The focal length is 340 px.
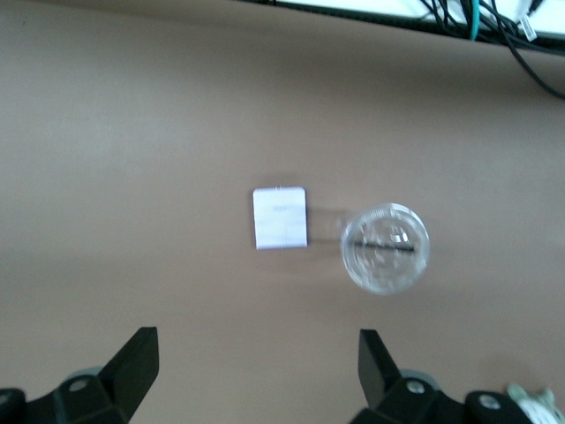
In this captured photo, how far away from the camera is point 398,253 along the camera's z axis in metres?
0.384

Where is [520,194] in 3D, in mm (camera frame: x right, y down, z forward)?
(367, -29, 527)

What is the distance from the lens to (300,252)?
51.6 centimetres

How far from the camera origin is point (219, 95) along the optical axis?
19.18 inches

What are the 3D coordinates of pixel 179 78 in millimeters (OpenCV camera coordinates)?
(-149, -191, 481)

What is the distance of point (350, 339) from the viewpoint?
533 mm

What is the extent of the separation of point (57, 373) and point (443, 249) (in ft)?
2.026

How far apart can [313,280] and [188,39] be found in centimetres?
39.3

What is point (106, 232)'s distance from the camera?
495mm

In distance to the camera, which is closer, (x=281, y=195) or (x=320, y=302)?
(x=281, y=195)

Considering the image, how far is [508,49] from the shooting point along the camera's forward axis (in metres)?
0.504

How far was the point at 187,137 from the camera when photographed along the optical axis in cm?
49.0

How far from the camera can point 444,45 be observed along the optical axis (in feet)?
1.636

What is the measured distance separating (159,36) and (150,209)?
0.801 feet

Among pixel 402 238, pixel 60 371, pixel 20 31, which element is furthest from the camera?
pixel 60 371

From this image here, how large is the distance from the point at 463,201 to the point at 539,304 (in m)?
0.216

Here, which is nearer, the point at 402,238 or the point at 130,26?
the point at 402,238
